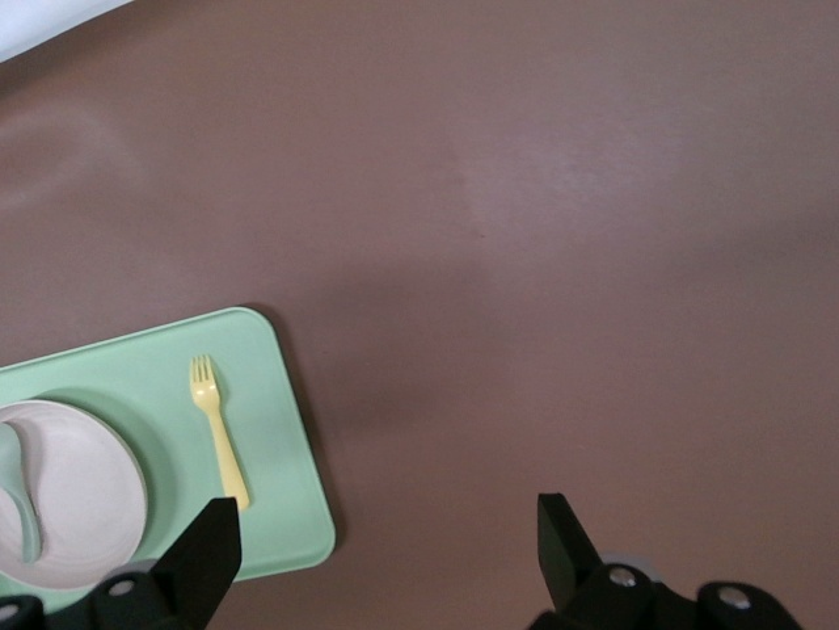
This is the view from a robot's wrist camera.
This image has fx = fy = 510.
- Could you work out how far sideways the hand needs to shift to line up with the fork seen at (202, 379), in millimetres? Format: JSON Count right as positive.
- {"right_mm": -197}
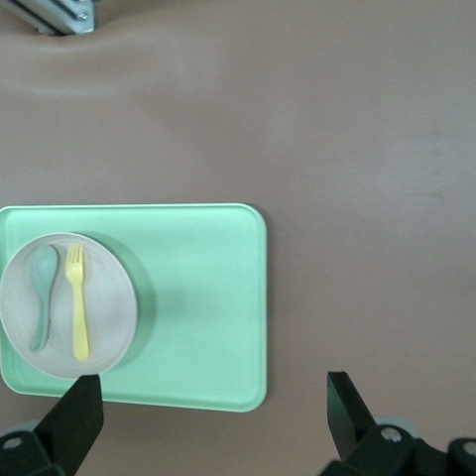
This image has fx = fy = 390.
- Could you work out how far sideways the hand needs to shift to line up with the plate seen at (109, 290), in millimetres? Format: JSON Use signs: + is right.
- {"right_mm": -160}
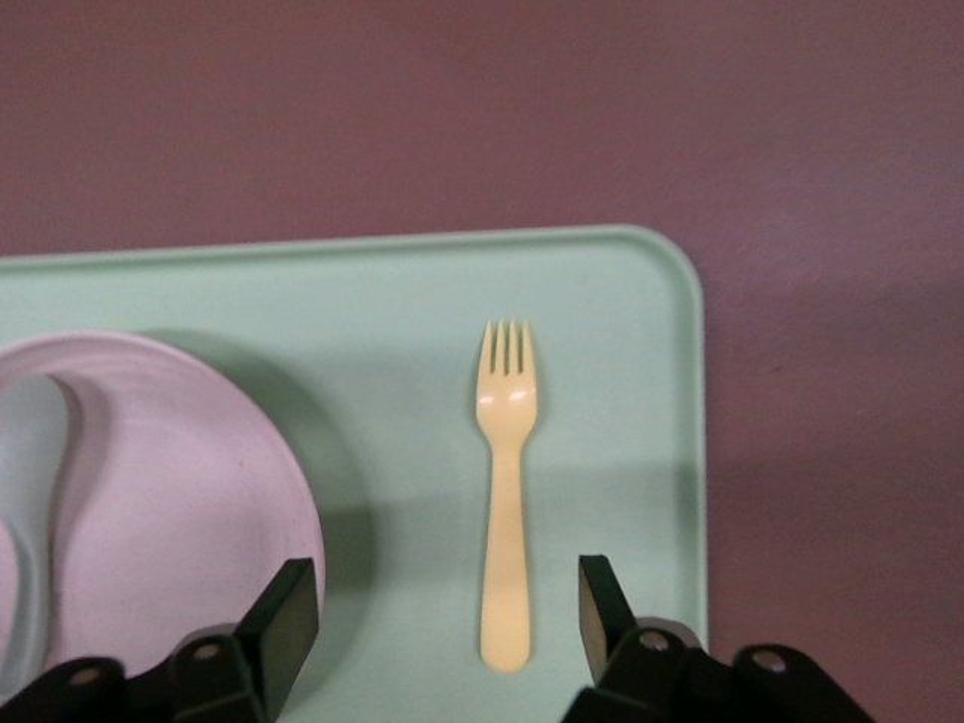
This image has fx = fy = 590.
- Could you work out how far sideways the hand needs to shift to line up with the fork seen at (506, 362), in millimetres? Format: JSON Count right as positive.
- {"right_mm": 21}
